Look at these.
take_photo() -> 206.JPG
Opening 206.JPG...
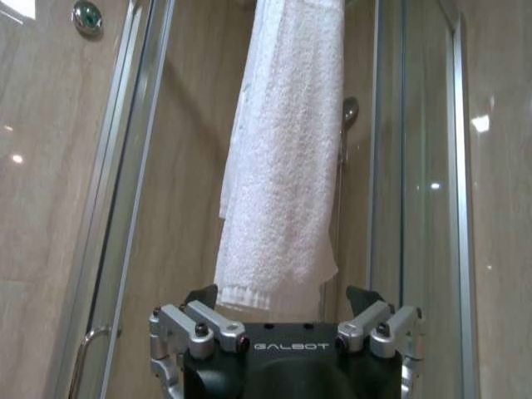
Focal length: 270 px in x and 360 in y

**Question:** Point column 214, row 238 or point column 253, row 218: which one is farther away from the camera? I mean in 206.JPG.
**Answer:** Point column 214, row 238.

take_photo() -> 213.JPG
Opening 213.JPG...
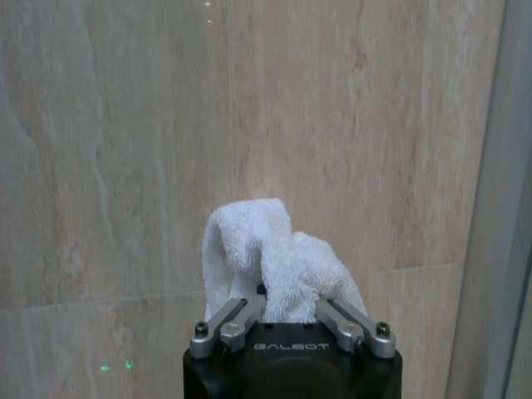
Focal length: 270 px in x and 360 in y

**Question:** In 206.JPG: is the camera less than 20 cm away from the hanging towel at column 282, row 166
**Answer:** No.

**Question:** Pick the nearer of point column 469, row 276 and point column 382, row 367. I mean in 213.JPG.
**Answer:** Point column 382, row 367.

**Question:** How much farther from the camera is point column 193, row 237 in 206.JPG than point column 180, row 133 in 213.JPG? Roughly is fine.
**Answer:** 94 cm.

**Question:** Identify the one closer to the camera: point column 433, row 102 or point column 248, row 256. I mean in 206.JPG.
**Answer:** Point column 248, row 256.

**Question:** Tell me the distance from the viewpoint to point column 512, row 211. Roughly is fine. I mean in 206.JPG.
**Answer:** 71 cm.

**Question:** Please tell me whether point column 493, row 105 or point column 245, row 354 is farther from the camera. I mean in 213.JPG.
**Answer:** Point column 493, row 105.

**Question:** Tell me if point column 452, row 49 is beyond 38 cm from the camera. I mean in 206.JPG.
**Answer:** Yes.

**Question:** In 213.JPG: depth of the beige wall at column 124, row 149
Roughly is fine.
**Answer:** 22 cm.

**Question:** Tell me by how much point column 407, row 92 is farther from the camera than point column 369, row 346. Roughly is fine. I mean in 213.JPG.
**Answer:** 12 cm.

